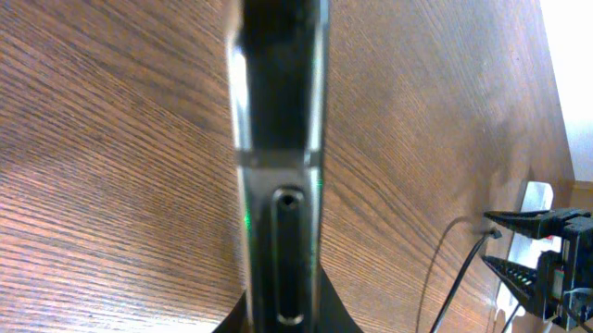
> Can you tell how far the spot at pixel [183, 291] is from the camera?
13.7 cm
> Is the gap between the camera and the spot at pixel [88, 87] smaller than 4 cm? Reply YES or NO.
NO
> Could you check if the spot at pixel [31, 137] is closer to the camera than 5 cm? Reply YES or NO.
NO
> Which is the far one, the spot at pixel [486, 301] or the spot at pixel [92, 164]?
The spot at pixel [486, 301]
> Does the spot at pixel [562, 297] appear closer to the camera than the spot at pixel [514, 302] in this picture? Reply YES or NO.
YES
> What distance is there between the spot at pixel [562, 297] and the spot at pixel [183, 291]?
34.3 cm
